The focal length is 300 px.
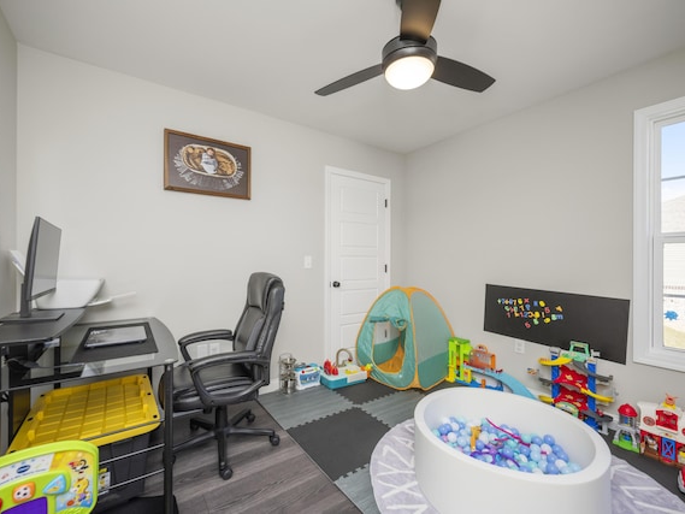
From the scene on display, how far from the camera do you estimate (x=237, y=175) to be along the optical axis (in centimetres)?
262

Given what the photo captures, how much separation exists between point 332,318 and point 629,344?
2406mm

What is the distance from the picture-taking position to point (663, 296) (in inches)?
83.4

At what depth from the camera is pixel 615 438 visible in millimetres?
2059

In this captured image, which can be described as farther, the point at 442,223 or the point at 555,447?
the point at 442,223

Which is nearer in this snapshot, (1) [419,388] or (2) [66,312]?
(2) [66,312]

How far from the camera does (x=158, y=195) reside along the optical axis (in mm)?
2305

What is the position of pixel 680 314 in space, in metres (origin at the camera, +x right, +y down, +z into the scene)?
(2.28, 0.39, 2.06)

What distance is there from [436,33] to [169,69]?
6.02 ft

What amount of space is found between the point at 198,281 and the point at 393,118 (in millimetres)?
2300

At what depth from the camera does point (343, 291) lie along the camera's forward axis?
11.0ft

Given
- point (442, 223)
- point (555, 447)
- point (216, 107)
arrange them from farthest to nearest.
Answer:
point (442, 223)
point (216, 107)
point (555, 447)

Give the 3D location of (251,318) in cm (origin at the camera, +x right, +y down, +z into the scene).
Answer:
(-64, 43, 210)

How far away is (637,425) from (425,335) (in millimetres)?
1541

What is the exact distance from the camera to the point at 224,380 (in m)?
1.76

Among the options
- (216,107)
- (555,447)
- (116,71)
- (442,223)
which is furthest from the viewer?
(442,223)

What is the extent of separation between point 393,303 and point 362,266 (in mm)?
575

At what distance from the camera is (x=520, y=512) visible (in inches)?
47.4

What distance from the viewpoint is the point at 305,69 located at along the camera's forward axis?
2.15 metres

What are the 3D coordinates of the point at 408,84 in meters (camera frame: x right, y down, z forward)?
(0.34, -0.88, 1.54)

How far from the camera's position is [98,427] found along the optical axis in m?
1.36

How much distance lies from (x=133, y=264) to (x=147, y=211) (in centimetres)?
41

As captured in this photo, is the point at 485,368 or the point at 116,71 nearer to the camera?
the point at 116,71
